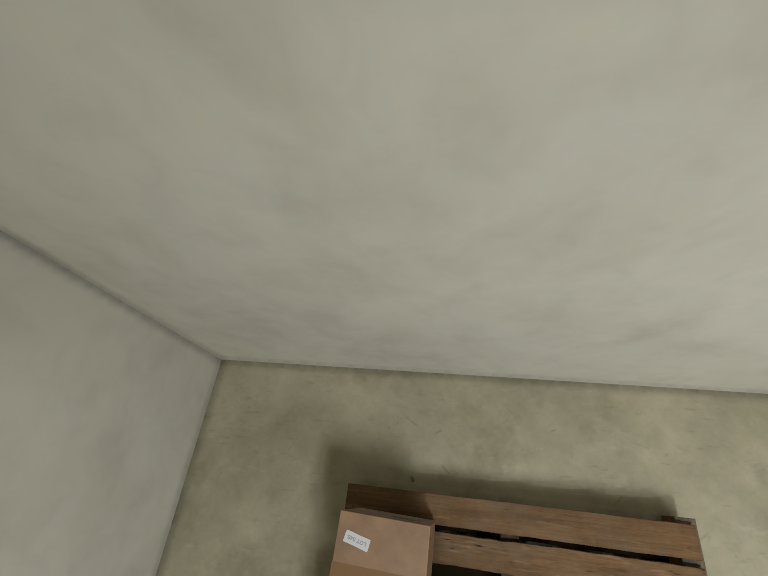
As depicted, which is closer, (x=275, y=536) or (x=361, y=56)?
(x=361, y=56)

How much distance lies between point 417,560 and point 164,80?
4.279 feet

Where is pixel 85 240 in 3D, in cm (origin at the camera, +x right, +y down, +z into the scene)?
(-80.4, -12.8, 105.8)

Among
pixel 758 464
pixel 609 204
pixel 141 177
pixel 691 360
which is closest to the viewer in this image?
pixel 609 204

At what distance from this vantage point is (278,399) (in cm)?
189.8

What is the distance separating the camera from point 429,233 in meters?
0.858

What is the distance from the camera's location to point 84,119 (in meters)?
0.673

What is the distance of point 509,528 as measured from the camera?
1.392 metres

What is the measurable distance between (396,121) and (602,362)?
1.284 m

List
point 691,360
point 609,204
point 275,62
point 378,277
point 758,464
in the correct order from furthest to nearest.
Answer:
point 758,464
point 691,360
point 378,277
point 609,204
point 275,62

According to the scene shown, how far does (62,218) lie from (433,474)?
5.025ft

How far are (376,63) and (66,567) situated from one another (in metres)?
1.725

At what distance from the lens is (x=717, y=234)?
29.85 inches

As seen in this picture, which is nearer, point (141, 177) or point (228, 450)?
point (141, 177)

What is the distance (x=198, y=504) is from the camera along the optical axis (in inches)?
68.26

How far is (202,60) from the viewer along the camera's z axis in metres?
0.551

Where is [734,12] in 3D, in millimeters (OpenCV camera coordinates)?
(385, -302, 431)

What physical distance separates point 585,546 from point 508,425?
476 mm

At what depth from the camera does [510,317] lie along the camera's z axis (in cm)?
119.8

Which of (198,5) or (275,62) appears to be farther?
(275,62)

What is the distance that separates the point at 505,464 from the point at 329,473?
74.5cm

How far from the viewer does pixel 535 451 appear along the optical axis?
1.615 meters

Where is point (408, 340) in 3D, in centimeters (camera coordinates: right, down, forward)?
(9.2, 19.8, 148.0)
